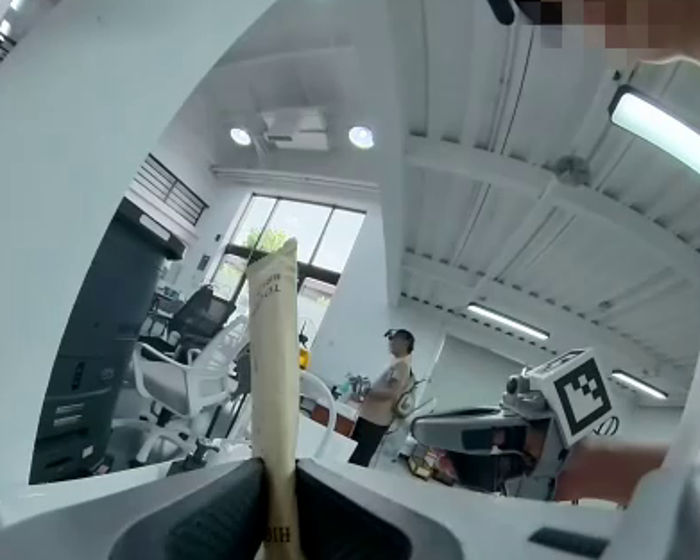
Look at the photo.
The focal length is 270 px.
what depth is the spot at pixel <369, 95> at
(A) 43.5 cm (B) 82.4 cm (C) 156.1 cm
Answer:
(C) 156.1 cm
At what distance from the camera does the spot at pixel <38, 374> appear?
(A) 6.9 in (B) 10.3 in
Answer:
(A) 6.9 in
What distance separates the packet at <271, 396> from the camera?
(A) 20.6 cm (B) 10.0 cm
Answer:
(B) 10.0 cm
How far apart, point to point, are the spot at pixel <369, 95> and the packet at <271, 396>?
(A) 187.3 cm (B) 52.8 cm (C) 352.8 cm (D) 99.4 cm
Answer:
(A) 187.3 cm
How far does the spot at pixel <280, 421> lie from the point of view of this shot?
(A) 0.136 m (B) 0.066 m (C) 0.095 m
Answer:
(C) 0.095 m
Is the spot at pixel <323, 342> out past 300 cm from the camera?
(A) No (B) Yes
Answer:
(B) Yes
